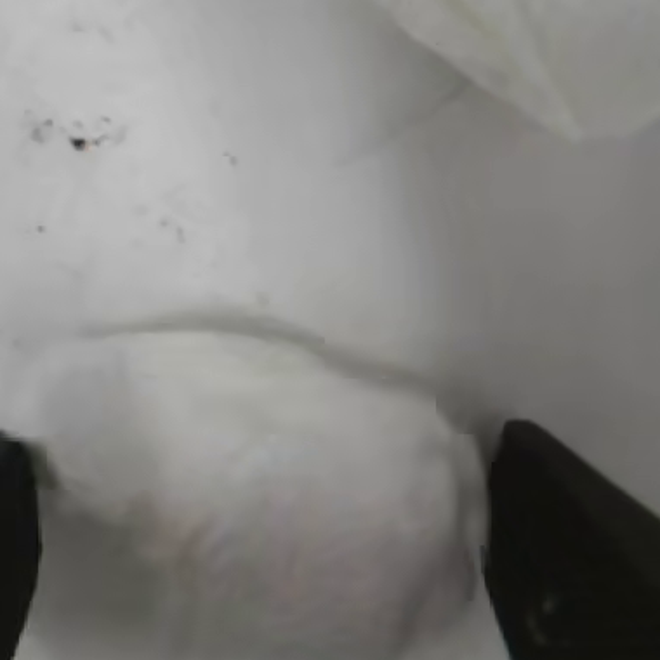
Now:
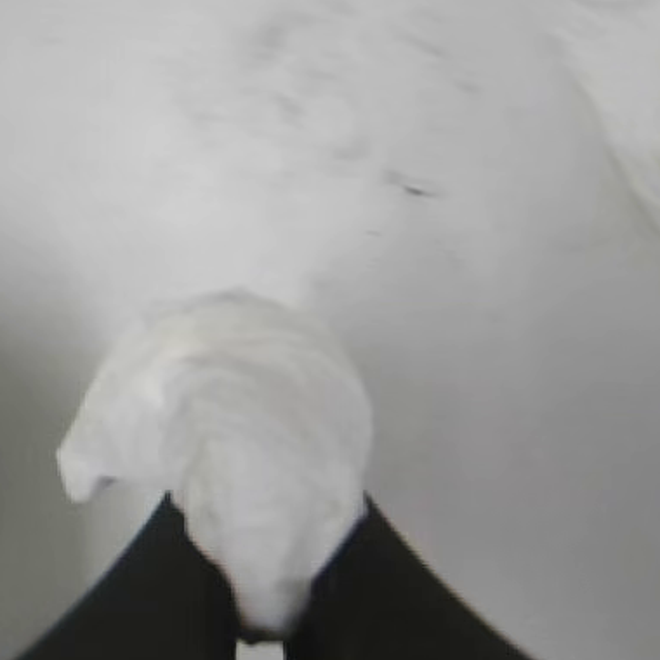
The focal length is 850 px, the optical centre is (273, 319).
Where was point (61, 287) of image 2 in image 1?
out of view
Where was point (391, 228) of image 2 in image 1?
out of view
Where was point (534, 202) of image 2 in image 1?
[204, 104]
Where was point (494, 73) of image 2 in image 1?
out of view
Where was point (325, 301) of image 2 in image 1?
out of view
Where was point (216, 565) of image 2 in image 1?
on the gripper
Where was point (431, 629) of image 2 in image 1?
on the gripper
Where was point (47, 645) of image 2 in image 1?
on the gripper
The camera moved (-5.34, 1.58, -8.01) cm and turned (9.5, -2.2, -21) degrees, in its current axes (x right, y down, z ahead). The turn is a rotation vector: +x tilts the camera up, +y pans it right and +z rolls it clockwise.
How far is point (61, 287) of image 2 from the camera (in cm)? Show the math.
Match in image 1: out of view, so can't triangulate
Estimated depth ≈ 20.0 cm
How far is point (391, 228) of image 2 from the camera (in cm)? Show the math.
Match in image 1: out of view, so can't triangulate
Estimated depth ≈ 18.7 cm
